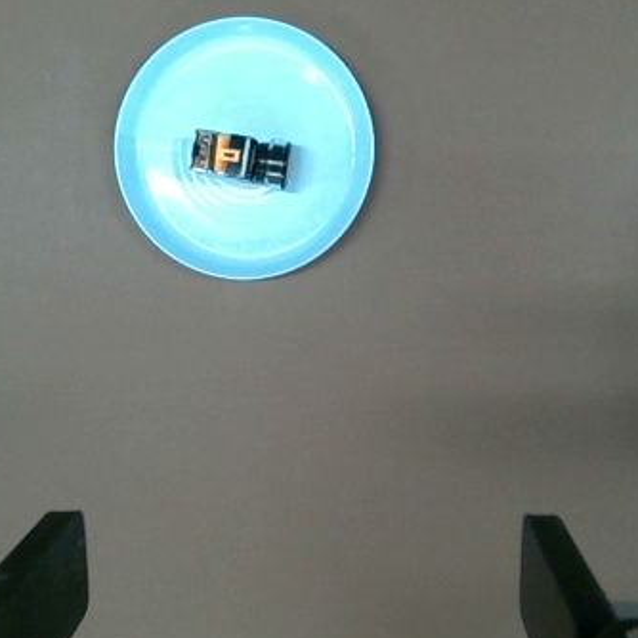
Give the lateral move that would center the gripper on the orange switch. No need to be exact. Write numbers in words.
Left by six centimetres

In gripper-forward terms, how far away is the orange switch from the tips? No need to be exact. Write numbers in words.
Thirty-five centimetres

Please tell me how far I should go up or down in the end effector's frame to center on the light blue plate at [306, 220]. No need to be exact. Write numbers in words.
Up by seven centimetres

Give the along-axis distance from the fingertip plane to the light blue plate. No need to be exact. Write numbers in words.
Thirty-eight centimetres

